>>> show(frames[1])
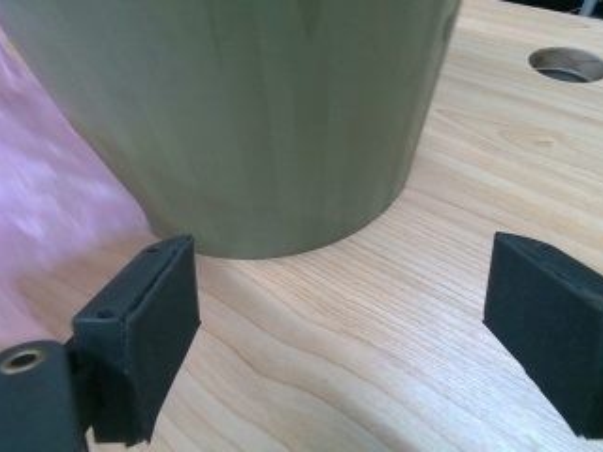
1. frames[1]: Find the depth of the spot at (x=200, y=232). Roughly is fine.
About 17 cm from the camera.
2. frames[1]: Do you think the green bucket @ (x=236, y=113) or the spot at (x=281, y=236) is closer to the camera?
I'd say the green bucket @ (x=236, y=113).
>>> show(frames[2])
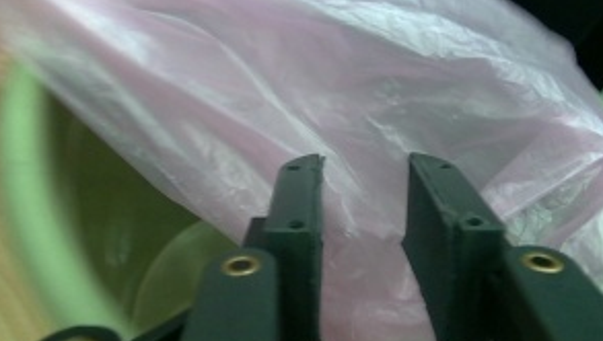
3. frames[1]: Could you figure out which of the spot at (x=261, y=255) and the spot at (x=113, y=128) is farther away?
the spot at (x=261, y=255)
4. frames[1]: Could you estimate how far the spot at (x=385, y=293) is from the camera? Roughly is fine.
The depth is 17 cm.
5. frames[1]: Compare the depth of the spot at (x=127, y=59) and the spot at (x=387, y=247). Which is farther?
Farther: the spot at (x=387, y=247)
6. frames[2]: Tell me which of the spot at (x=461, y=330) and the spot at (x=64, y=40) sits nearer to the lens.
Looks like the spot at (x=461, y=330).
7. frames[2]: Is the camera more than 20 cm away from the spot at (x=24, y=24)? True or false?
False.
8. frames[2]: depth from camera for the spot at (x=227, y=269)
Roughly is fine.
7 cm or so.
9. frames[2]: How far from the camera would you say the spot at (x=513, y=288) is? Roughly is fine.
The camera is 6 cm from the spot at (x=513, y=288).
